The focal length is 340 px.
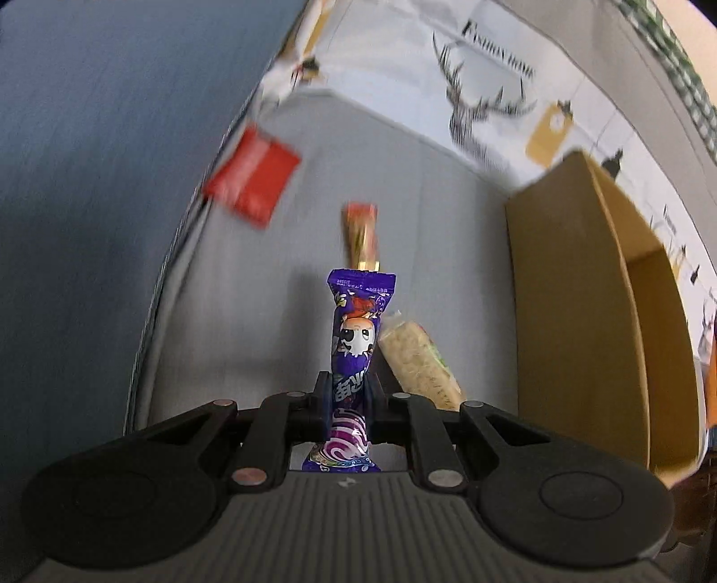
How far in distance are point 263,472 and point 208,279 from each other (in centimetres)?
16.3

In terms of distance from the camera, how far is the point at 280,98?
0.29m

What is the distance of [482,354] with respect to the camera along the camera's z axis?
277 mm

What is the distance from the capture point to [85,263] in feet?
0.25

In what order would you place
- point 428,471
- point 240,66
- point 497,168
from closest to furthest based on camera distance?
1. point 428,471
2. point 240,66
3. point 497,168

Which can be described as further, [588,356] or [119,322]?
[588,356]

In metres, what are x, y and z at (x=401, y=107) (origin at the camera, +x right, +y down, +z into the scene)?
(0.065, -0.244, 0.369)

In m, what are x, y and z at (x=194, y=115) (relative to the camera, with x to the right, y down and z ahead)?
(-0.070, -0.083, 0.121)

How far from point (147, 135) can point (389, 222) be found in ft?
0.72

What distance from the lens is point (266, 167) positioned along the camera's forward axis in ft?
0.80

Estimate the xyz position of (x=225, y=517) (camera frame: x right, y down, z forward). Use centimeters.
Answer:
(-2.2, 3.9, 4.7)

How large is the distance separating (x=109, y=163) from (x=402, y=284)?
22.4cm

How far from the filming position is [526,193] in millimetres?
345

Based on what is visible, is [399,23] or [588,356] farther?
[399,23]

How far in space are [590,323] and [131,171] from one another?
0.31m

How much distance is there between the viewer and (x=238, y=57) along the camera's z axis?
0.484 ft

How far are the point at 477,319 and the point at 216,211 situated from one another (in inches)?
9.30

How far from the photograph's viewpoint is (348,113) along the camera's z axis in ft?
1.06

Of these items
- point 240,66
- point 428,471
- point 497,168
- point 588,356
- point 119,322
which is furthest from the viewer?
point 497,168

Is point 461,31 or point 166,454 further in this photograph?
point 461,31

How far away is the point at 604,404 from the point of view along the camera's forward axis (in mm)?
190

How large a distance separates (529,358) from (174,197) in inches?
12.27

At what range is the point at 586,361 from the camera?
0.22 metres
